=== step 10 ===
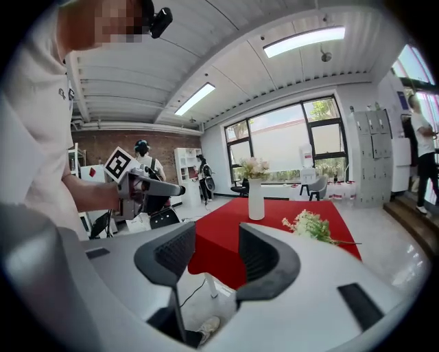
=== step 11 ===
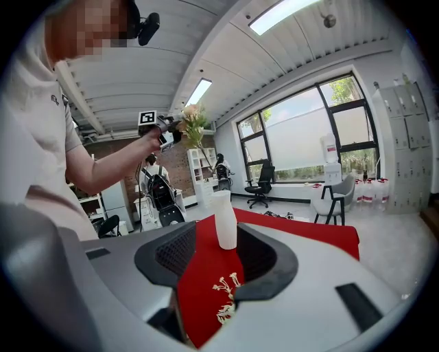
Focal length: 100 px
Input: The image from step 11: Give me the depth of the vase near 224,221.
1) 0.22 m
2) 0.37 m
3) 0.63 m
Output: 2
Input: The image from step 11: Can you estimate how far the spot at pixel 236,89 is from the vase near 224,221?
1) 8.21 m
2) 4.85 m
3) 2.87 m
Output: 3
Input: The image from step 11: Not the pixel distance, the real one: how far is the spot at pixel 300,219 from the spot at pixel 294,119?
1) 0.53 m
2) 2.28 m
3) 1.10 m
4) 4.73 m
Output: 2
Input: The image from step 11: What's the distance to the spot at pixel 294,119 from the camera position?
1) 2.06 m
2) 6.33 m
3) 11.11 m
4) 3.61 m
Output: 1
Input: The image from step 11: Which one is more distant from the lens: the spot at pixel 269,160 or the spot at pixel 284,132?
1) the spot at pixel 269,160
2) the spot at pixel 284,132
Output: 1
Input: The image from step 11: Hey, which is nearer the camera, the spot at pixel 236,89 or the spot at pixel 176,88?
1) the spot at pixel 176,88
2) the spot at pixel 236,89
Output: 1
